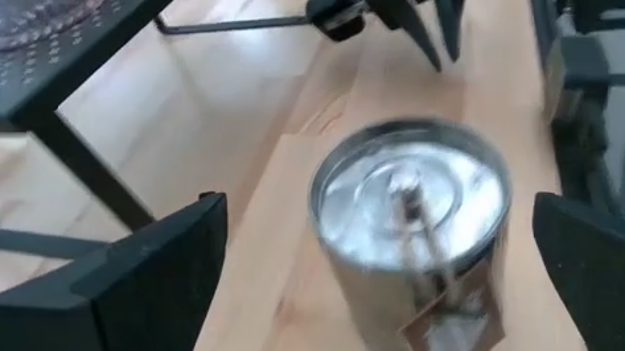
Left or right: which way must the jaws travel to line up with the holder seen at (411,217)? right
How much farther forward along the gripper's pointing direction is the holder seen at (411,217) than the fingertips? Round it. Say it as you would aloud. four centimetres
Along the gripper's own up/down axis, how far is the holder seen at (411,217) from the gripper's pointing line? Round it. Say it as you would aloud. two centimetres down
